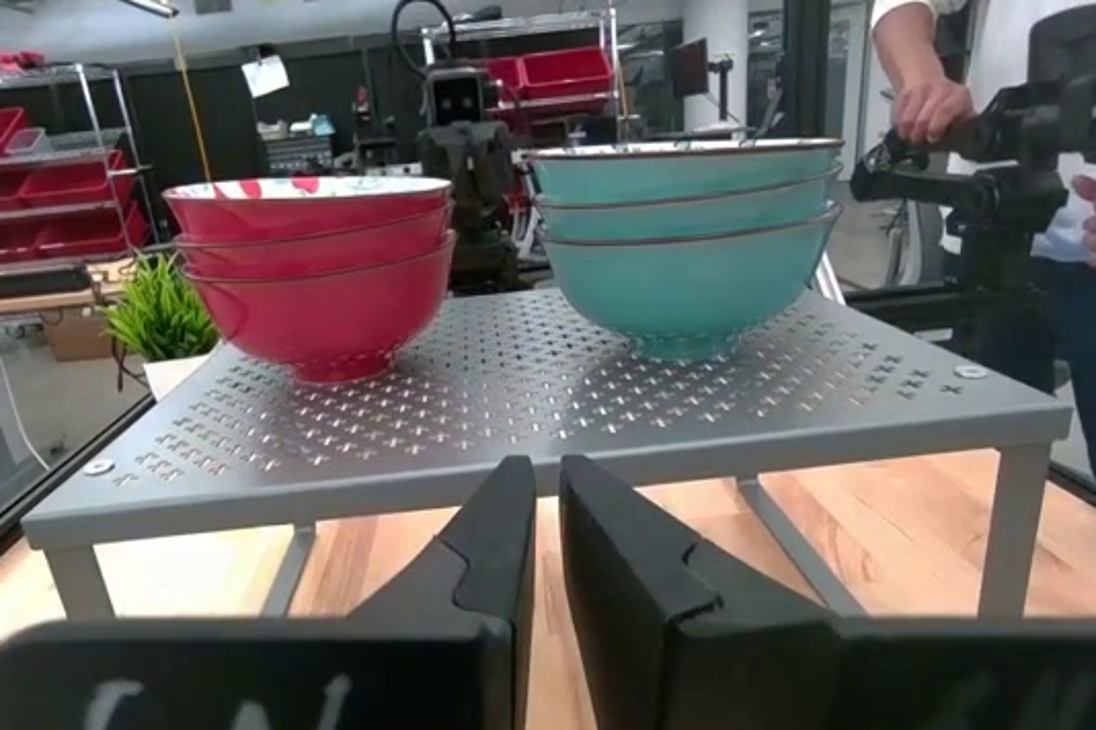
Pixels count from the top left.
Find the distance between the red bowl at (327,325) and the camera. (in meters) Round it.
Estimated at 0.25 meters.
Find the distance between the topmost blue-green bowl at (622,173) and the camera. (in meters) Round it.
Estimated at 0.22 meters.
Need to know how long the topmost blue-green bowl at (622,173) is before moving on. (in meters) Round it.
I'd put the topmost blue-green bowl at (622,173) at 0.10 meters.
I'm wondering whether the topmost blue-green bowl at (622,173) is less wide than 0.039 meters.
Yes
